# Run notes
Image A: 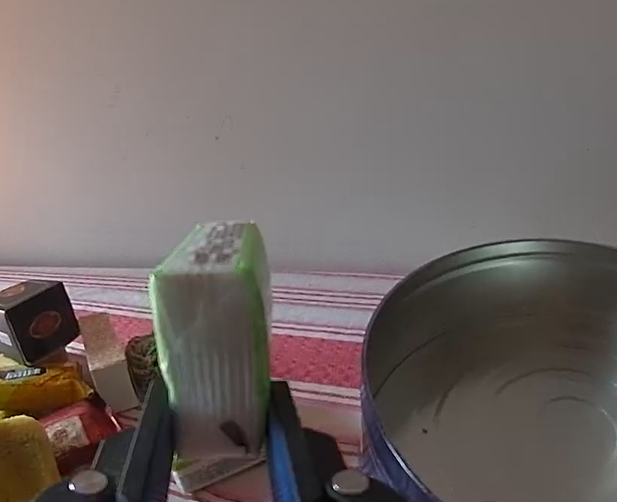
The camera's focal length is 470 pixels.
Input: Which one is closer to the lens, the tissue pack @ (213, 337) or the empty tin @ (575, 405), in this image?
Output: the tissue pack
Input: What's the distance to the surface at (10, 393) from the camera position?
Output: 26.3 centimeters
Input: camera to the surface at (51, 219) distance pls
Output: 55.7 centimeters
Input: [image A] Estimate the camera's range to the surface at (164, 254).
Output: 52.9 centimeters
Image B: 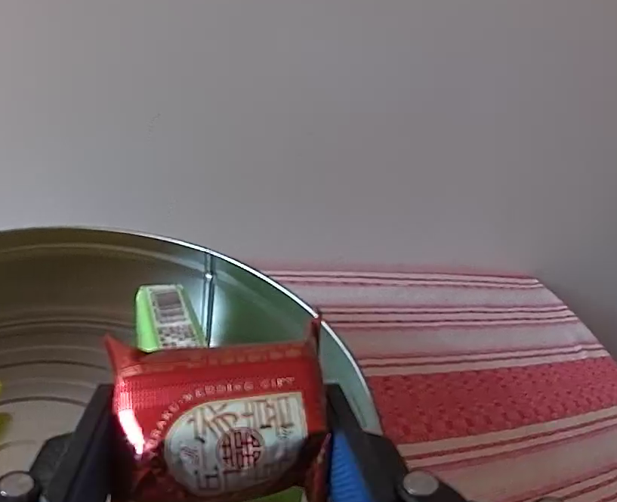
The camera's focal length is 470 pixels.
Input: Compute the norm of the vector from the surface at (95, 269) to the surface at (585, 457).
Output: 31.1 centimeters
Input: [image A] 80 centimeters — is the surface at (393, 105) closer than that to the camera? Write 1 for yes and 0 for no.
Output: 1
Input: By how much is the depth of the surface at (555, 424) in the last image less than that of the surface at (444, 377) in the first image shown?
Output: 5.1 centimeters
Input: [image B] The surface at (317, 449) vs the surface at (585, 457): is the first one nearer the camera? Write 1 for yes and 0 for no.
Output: 1
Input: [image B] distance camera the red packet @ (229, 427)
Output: 9.3 centimeters
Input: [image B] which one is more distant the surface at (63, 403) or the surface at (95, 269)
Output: the surface at (95, 269)
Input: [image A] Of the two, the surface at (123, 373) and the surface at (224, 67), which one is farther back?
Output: the surface at (224, 67)
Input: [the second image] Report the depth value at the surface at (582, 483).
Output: 20.3 centimeters
